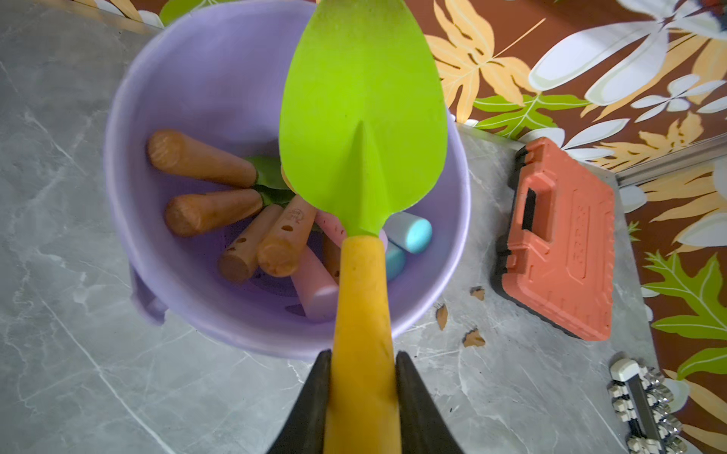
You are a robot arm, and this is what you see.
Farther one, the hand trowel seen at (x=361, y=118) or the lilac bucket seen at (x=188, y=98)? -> lilac bucket
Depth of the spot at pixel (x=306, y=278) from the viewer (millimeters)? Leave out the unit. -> 160
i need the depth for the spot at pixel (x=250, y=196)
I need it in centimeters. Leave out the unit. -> 19.5
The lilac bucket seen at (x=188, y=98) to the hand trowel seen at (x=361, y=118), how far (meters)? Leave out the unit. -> 0.115
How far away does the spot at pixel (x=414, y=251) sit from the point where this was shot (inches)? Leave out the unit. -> 7.0
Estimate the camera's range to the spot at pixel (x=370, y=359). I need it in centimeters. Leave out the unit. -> 7.9
